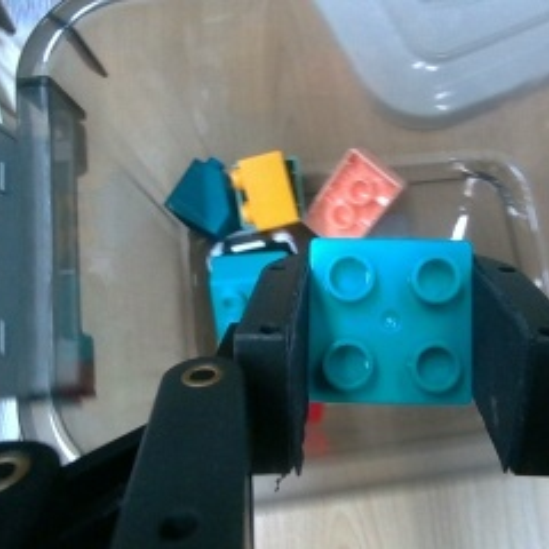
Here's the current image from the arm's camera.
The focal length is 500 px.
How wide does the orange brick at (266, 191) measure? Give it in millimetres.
23
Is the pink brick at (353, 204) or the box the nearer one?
box
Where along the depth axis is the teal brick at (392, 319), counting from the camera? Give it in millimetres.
105
